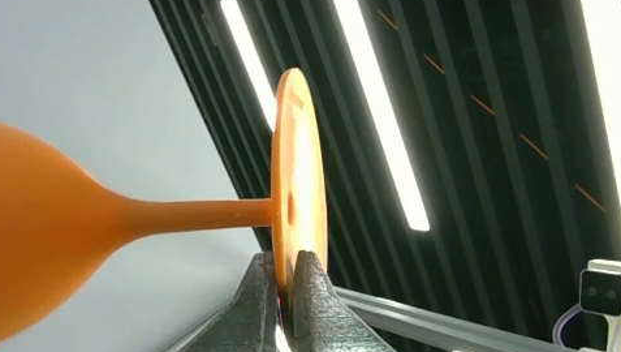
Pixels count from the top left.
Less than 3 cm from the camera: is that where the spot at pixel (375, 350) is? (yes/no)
no
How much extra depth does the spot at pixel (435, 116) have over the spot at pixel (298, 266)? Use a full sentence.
Measured from the camera, the spot at pixel (435, 116) sits behind the spot at pixel (298, 266) by 194 cm.
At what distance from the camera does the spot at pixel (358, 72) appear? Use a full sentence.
From the viewpoint of this photo, the spot at pixel (358, 72) is 222 cm away.
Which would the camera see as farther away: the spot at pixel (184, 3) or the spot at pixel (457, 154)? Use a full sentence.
Measured from the camera, the farther of the spot at pixel (184, 3) and the spot at pixel (457, 154) is the spot at pixel (184, 3).
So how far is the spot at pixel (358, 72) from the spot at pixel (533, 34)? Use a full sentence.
The distance separating the spot at pixel (358, 72) and the spot at pixel (533, 34) is roughly 75 cm.
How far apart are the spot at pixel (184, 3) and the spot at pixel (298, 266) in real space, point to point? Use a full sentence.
The segment joining the spot at pixel (184, 3) and the spot at pixel (298, 266) has a length of 297 cm.
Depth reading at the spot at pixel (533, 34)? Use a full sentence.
Relative to the camera, the spot at pixel (533, 34) sits at a depth of 162 cm.
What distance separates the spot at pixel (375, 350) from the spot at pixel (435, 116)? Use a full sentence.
The spot at pixel (375, 350) and the spot at pixel (435, 116) sit about 205 cm from each other.
